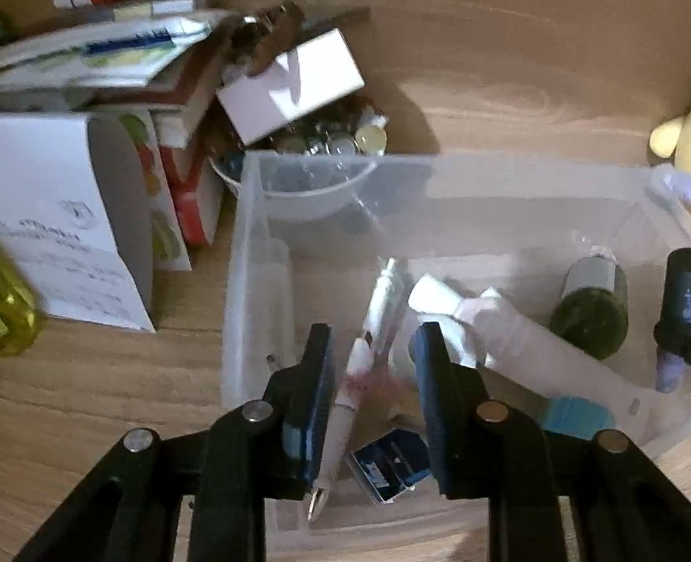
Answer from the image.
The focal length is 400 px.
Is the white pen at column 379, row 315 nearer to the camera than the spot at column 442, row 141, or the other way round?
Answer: the white pen at column 379, row 315
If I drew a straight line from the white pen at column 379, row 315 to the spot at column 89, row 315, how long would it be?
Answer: 170mm
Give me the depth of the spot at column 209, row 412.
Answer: 182mm
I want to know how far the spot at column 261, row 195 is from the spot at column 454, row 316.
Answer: 110mm
